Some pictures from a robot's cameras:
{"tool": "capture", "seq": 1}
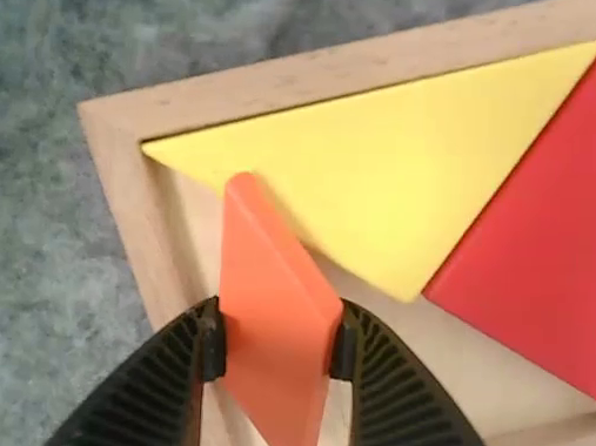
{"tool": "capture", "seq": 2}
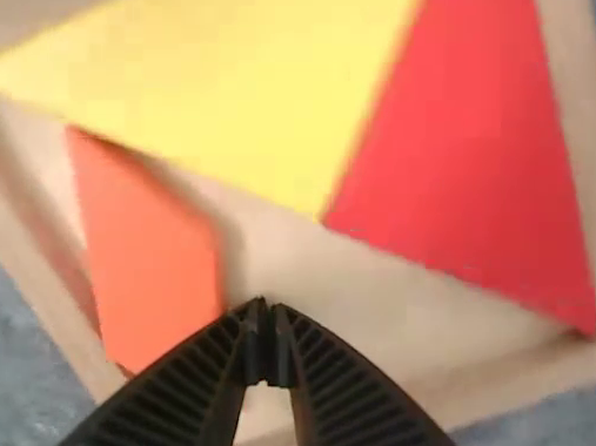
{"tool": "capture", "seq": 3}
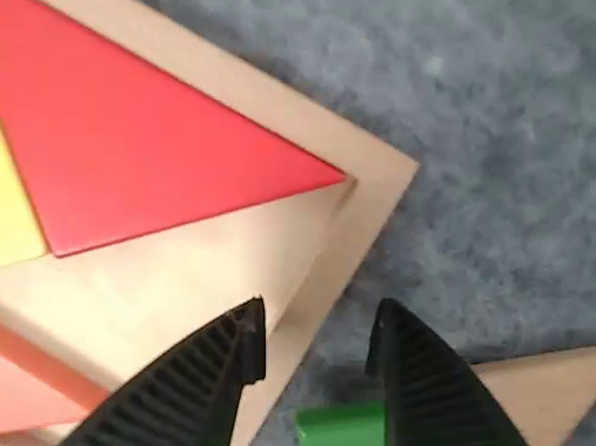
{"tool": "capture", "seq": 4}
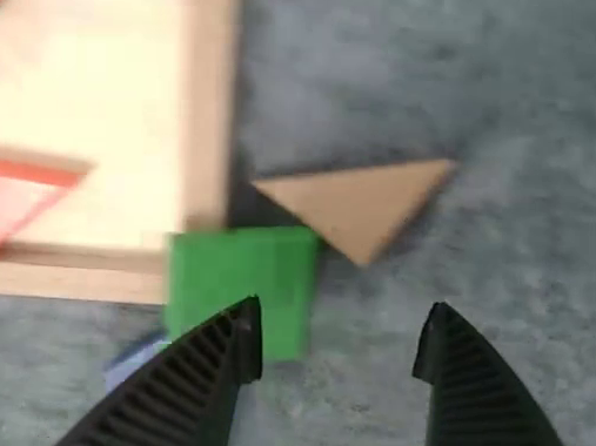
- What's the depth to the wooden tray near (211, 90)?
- ~0.127 m
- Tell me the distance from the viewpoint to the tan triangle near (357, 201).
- ~0.137 m
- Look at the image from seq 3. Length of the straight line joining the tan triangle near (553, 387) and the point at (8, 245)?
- ~0.138 m
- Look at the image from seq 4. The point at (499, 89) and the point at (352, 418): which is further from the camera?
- The point at (352, 418)
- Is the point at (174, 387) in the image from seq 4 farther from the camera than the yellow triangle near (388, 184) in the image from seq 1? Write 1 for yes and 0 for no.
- 0
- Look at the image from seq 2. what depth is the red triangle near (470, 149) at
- ~0.116 m
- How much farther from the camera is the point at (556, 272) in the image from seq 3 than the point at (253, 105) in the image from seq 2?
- 0.022 m
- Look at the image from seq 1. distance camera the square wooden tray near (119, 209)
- ~0.119 m
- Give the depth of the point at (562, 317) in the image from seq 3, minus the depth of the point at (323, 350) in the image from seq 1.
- 0.025 m
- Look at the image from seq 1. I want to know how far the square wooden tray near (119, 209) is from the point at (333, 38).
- ~0.062 m
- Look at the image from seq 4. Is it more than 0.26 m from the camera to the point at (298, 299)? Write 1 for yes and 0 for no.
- 0
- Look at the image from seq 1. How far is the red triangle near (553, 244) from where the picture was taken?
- ~0.133 m
